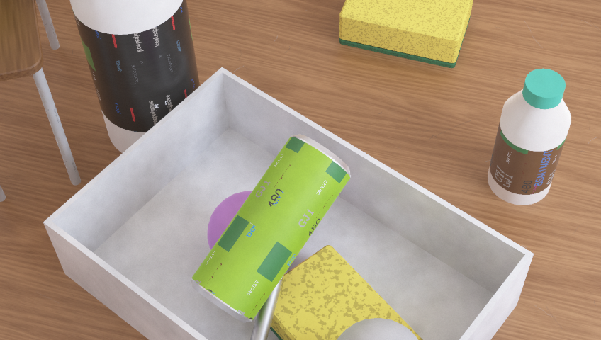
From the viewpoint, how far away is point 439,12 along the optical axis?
0.879 meters

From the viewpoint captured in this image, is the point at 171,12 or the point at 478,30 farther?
the point at 478,30

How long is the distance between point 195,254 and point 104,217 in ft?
0.260

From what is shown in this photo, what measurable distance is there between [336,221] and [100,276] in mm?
201

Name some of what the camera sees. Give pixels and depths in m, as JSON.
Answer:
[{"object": "bottle", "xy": [529, 139], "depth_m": 0.725}]

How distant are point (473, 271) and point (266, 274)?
0.585 feet

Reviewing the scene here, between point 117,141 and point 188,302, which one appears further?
point 117,141

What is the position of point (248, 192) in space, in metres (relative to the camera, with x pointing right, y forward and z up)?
(-0.040, 0.729, -0.017)

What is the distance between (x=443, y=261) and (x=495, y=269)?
53mm

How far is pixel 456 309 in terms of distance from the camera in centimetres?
73.0

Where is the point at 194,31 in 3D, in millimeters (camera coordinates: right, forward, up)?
(-104, 926, 136)

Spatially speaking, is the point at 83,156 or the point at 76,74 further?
the point at 76,74

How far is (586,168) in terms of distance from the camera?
814 mm

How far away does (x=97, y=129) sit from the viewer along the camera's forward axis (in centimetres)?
85.2

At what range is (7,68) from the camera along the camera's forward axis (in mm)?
674

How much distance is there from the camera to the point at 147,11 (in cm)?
69.4

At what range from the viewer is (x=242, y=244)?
0.653 meters

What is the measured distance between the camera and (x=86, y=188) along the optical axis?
719mm
